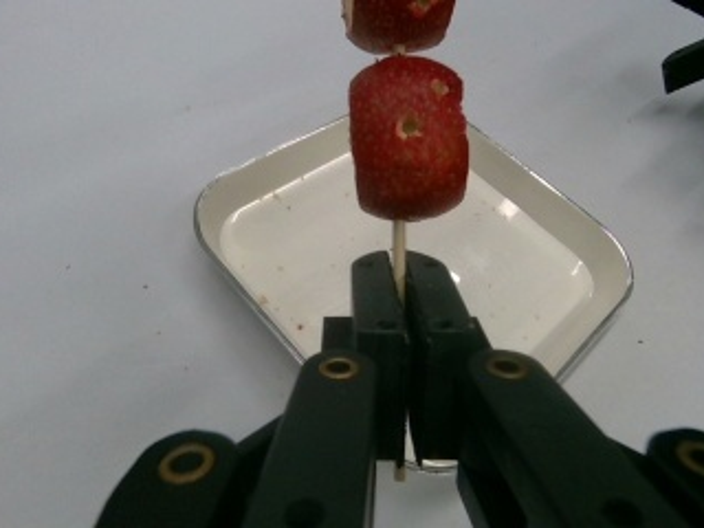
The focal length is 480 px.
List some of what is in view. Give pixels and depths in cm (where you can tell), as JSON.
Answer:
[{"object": "thin wooden skewer", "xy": [399, 245]}, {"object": "dish", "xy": [243, 188], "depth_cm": 21.1}]

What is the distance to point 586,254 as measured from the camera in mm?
226

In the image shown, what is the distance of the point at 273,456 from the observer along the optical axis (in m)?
0.06

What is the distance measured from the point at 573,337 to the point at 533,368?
14.6 centimetres

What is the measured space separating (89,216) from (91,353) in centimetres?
6.5

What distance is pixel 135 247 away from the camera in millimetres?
199

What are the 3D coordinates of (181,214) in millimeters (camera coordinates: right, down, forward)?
(-76, -22, 211)

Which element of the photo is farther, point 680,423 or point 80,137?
point 80,137

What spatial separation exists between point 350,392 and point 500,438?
0.80 inches

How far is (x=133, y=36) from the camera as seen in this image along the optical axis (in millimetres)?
278

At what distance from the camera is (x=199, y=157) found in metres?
0.23

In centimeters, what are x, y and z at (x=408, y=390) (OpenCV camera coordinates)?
(1.0, 2.2, 8.4)

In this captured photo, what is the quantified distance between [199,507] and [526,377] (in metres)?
0.05

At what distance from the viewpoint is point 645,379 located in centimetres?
20.0

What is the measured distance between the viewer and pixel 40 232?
0.20 m

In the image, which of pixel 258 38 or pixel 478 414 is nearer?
pixel 478 414

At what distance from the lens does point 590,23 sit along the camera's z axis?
377 mm

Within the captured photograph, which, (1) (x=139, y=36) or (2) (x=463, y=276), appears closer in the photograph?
(2) (x=463, y=276)
